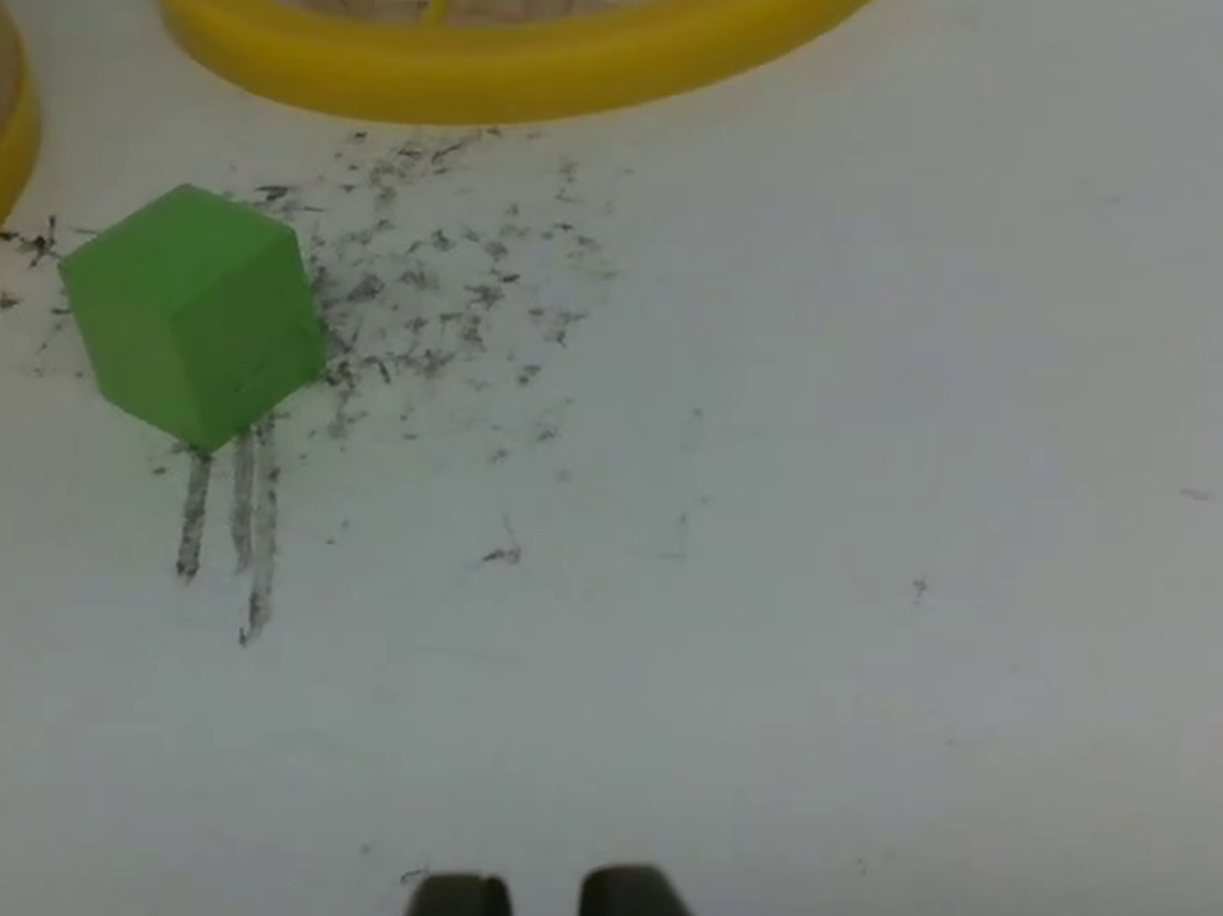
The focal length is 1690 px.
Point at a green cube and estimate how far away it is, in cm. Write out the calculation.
Pixel: (186, 283)
Endpoints: (136, 211), (261, 416)
Size in the image = √((261 - 136)² + (416 - 211)²) = 240 px
Physical size ≈ 4.7 cm
Distance from the camera = focal length · physical size / size in the image = 1690 · 4.7 / 240 = 33.1 cm
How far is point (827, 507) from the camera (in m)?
0.300
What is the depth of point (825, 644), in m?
0.277
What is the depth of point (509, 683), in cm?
27.9
